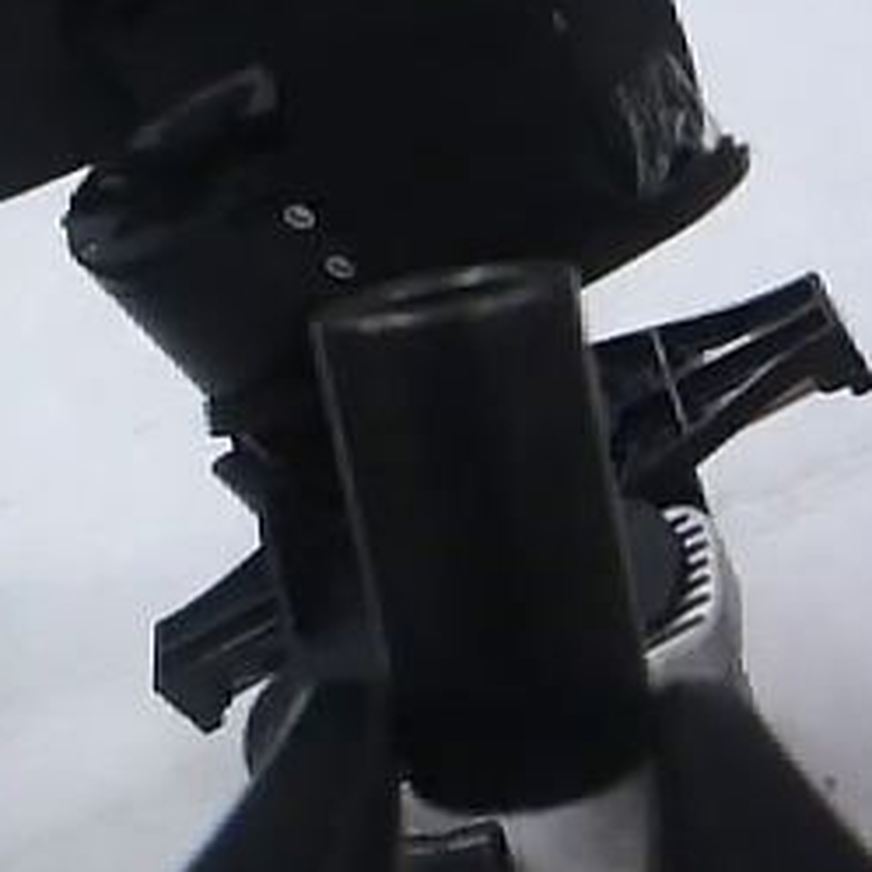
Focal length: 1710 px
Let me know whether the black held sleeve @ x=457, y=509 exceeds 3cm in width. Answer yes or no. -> no
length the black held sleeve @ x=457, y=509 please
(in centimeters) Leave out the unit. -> 3.6
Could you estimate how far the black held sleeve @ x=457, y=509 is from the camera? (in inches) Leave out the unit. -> 4.4
